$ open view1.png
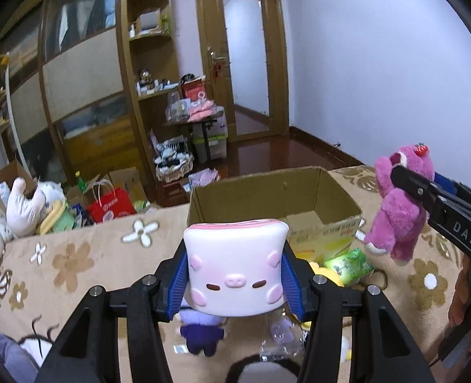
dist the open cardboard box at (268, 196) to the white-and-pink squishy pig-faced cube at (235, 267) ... 27.6 centimetres
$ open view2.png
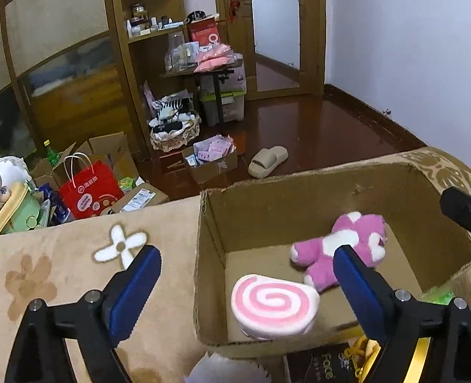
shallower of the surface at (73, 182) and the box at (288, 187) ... The box at (288, 187)
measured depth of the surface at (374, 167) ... 21.8 centimetres
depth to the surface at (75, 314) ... 5.7 centimetres
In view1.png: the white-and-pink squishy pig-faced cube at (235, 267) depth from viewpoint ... 8.9 centimetres
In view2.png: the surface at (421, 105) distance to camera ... 96.7 centimetres
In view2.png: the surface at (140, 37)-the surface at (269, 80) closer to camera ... The surface at (140, 37)
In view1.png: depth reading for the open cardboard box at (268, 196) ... 35.7 centimetres
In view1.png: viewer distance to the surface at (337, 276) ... 21.3 centimetres
